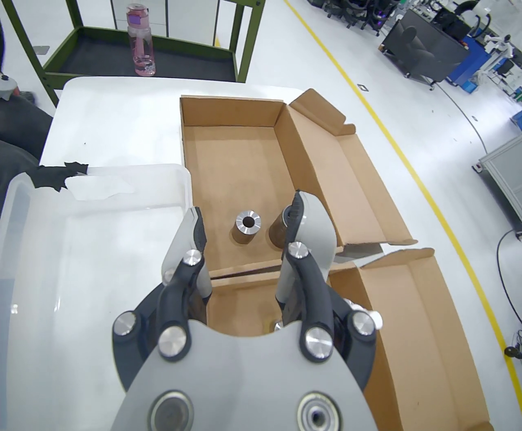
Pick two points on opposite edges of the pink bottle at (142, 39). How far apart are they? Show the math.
Physical size ≈ 7.8 cm
Edge pixels: (129, 41), (152, 38)
Size in pixels = √((152 − 129)² + (41 − 38)²) = 23 px
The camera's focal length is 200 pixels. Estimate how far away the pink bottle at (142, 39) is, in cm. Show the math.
Depth = focal length × physical size / size in pixels = 200 × 7.8 / 23 = 67.8 cm
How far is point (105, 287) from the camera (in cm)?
25.9
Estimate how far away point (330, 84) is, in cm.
190.7
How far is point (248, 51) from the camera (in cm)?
56.5
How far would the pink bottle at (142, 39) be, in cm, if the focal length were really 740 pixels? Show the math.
Depth = focal length × physical size / size in pixels = 740 × 7.8 / 23 = 251.0 cm
